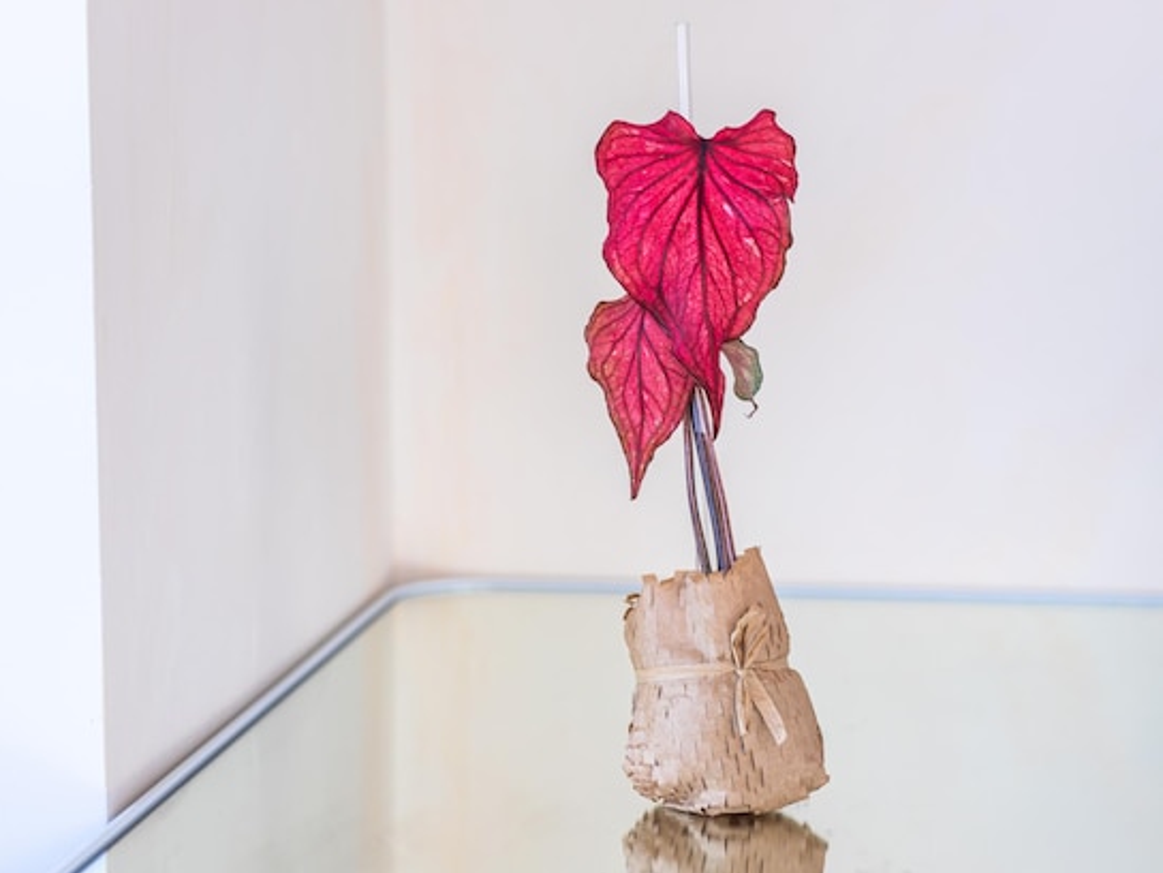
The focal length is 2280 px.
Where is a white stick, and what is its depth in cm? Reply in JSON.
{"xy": [683, 69], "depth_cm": 111.1}
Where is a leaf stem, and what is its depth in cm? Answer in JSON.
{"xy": [710, 478], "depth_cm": 113.7}
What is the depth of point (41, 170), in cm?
105.9
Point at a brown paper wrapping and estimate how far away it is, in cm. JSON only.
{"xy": [717, 696], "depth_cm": 108.5}
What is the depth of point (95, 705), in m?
1.08
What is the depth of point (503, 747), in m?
1.29
